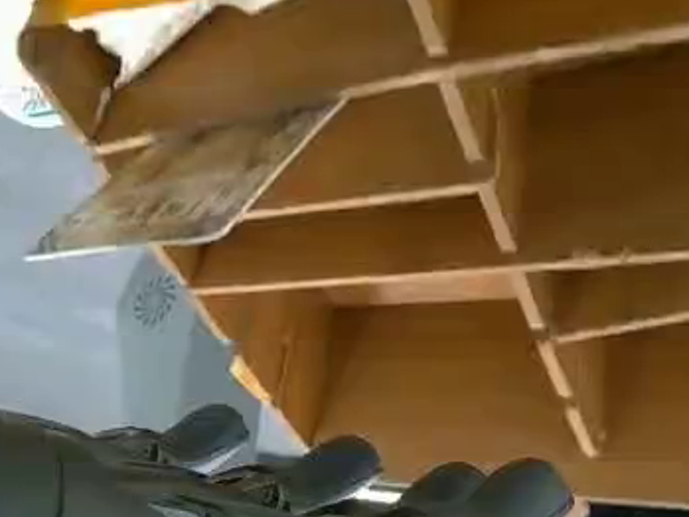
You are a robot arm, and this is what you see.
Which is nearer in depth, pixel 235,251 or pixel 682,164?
pixel 682,164

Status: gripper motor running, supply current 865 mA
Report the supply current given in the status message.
865 mA

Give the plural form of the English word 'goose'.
Geese

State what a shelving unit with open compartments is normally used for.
It is normally used for storing and sorting items in separate spaces.

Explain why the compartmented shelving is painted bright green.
The shelving isn't bright green; it is brown with paler edges.

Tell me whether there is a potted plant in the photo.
No, there is no potted plant in view.

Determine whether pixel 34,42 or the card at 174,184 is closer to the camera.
the card at 174,184

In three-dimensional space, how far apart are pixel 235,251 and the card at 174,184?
about 6.7 centimetres

